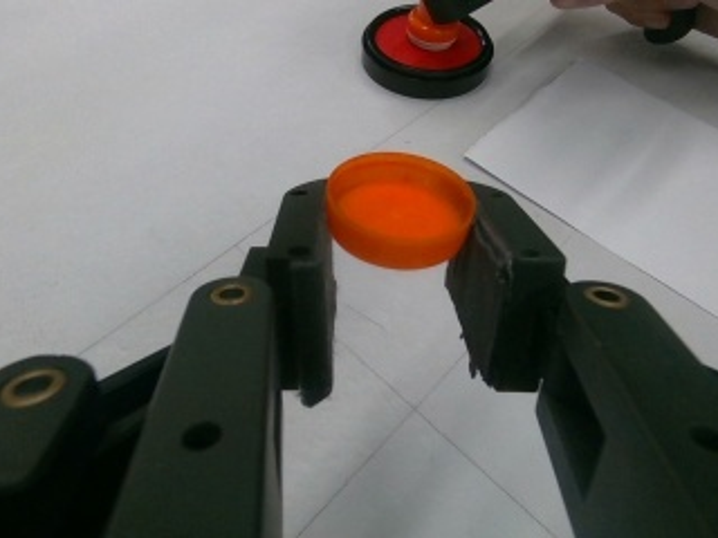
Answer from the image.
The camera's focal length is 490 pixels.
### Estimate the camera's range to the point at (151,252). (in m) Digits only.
0.187

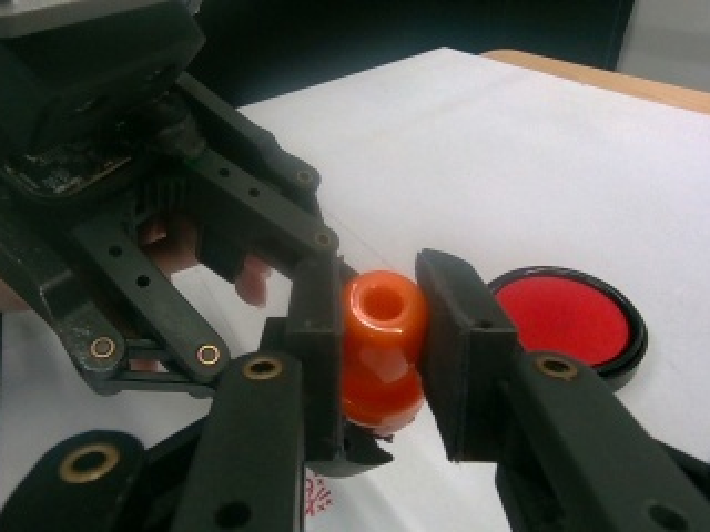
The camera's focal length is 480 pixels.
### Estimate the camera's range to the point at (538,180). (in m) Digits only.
0.327

